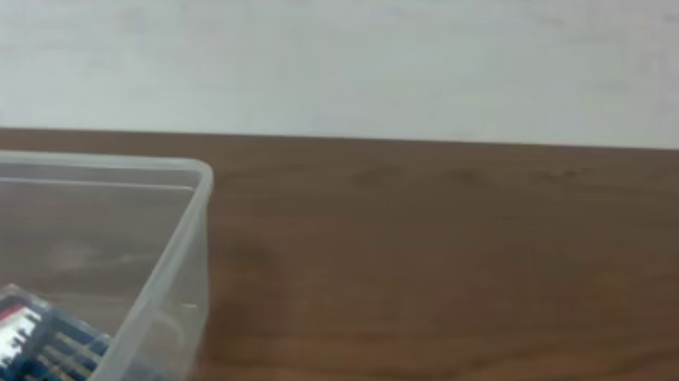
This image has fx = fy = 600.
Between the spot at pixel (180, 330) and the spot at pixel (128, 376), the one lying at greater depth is the spot at pixel (180, 330).
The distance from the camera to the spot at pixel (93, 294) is 15 inches.
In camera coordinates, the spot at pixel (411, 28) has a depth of 22 inches.
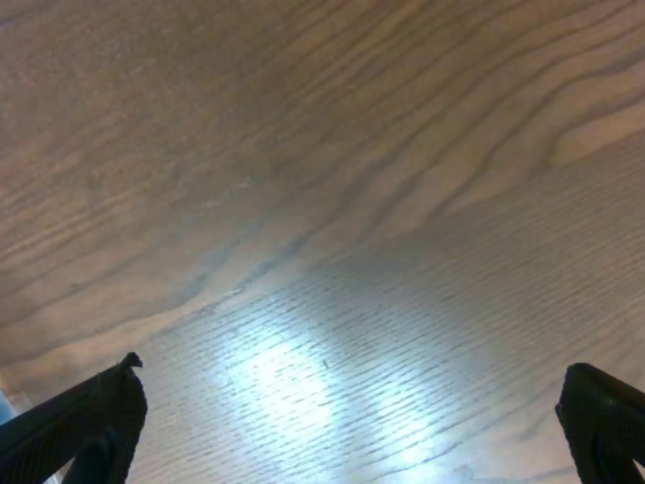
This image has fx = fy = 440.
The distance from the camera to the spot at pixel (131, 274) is 11 inches.
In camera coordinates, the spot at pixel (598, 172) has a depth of 10 inches.
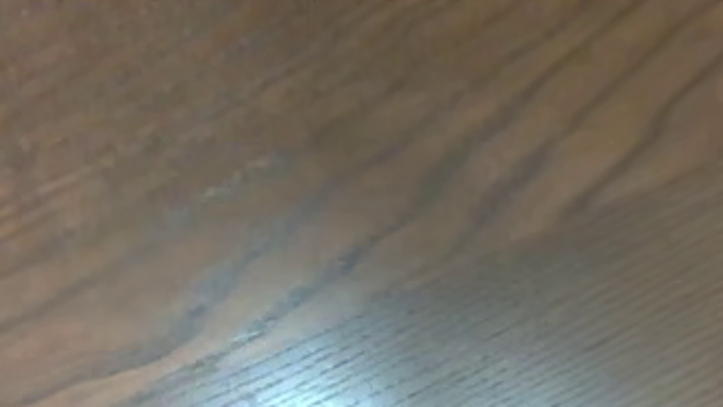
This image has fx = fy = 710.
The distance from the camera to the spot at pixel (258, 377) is 11 inches.
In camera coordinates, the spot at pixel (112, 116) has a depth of 10 inches.
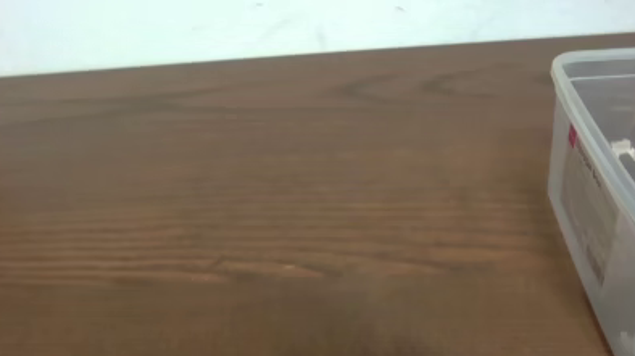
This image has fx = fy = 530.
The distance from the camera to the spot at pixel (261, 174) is 17 inches.
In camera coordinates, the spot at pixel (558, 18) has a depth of 22 inches.
